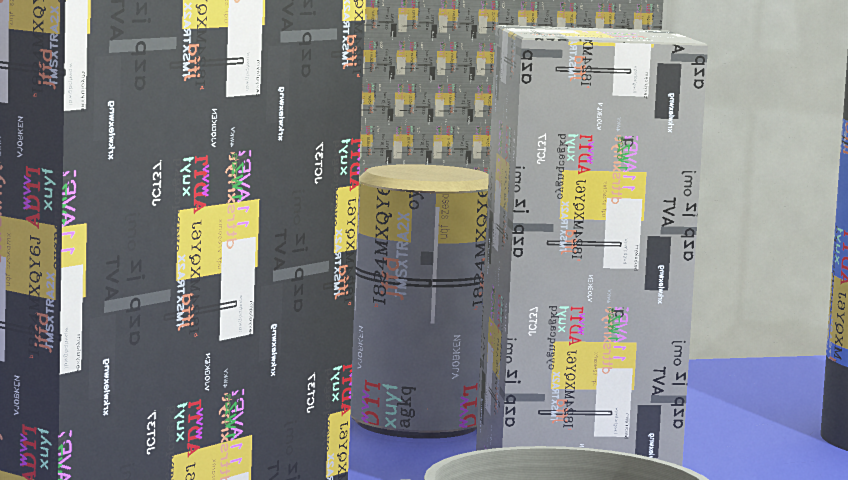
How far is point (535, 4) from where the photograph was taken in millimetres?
4119

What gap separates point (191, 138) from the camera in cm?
88.5

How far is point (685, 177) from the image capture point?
952 millimetres

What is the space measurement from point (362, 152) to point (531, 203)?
123.09 inches

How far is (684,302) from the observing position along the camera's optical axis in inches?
37.84

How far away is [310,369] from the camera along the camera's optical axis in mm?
963

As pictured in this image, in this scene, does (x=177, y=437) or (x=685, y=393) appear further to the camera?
(x=685, y=393)

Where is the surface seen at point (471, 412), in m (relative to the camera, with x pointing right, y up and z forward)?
(0.022, -0.081, 1.094)

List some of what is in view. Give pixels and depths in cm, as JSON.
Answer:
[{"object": "can", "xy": [418, 300], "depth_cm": 107.4}]

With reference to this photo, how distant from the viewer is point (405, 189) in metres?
1.067

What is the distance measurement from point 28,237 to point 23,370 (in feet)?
0.164

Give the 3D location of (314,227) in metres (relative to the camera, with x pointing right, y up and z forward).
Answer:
(-0.045, 0.005, 0.953)

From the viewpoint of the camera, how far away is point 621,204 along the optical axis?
0.951m

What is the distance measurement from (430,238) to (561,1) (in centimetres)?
310.3

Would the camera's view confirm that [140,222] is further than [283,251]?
No

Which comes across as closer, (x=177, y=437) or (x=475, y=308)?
(x=177, y=437)

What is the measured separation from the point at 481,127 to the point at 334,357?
10.383 feet

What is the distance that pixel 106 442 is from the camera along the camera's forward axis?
0.869 meters
